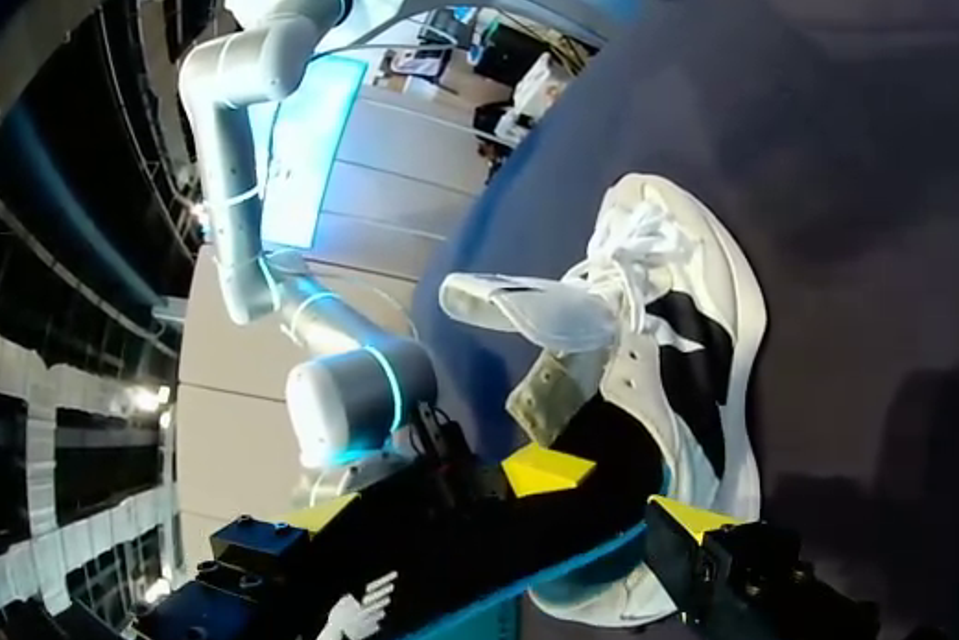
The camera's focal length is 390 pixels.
What would a ruler say the tongue is, lengthwise?
A) 82 millimetres
B) 52 millimetres
A

Say how far the tongue at pixel 556,318 is from the white shoe at pixel 653,323.
A) 104 millimetres
B) 32 millimetres
C) 58 millimetres
D) 18 millimetres
C

Do you think the tongue or the white shoe is closer to the camera?
A) the tongue
B) the white shoe
A

